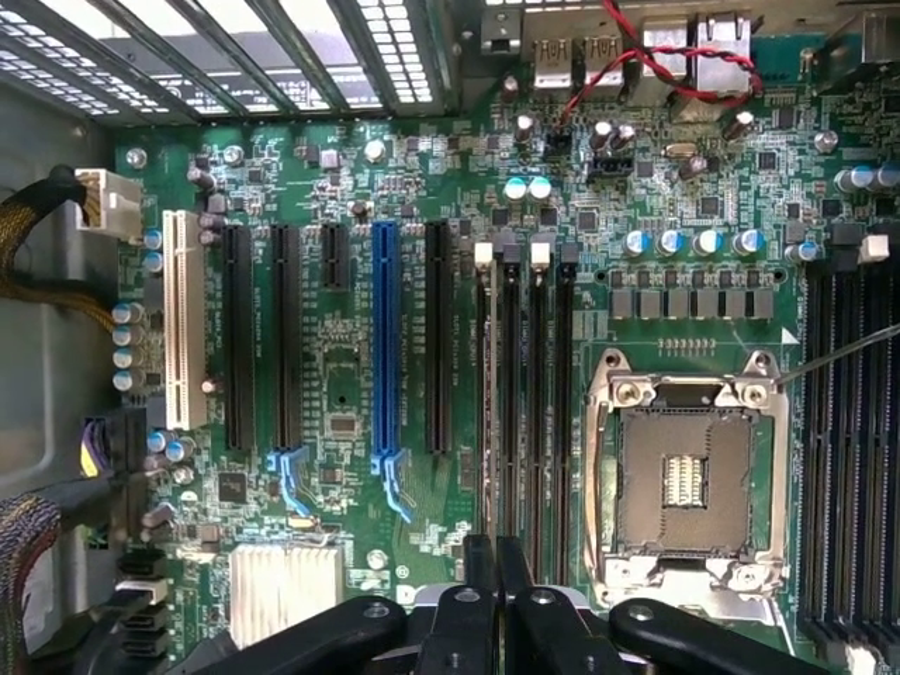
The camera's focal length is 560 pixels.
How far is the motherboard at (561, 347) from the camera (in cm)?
22.2
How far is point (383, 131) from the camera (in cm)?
22.1
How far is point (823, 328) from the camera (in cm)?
20.5
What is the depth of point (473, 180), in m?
0.218
